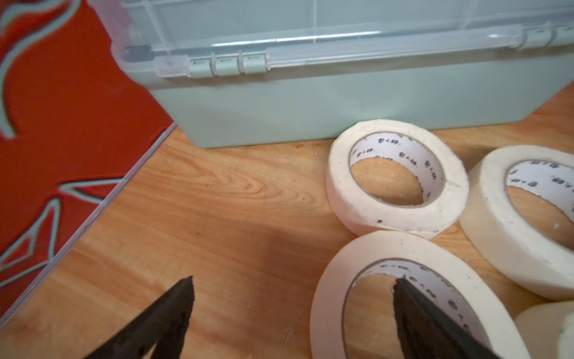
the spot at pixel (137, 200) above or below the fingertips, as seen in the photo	above
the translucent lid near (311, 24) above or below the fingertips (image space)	above
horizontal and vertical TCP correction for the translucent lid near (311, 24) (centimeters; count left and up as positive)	-1.5, +11.2
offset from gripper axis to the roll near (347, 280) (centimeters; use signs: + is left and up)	-3.8, -3.1
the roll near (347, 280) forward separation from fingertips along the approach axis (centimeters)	2.7
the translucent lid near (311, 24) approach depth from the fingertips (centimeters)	10.4
